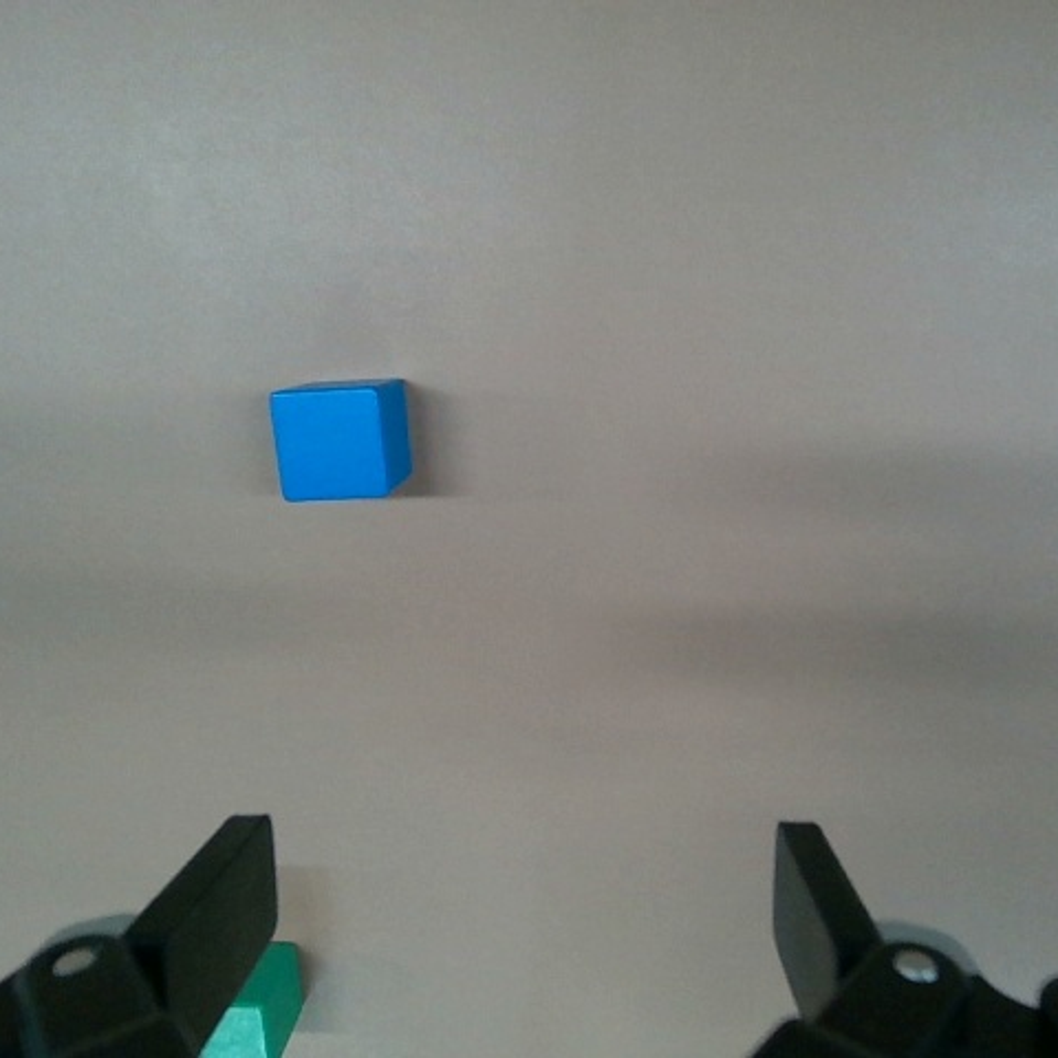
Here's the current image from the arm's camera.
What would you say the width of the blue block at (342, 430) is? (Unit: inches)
~2.3 inches

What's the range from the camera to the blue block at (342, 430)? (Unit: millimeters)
~371 millimeters

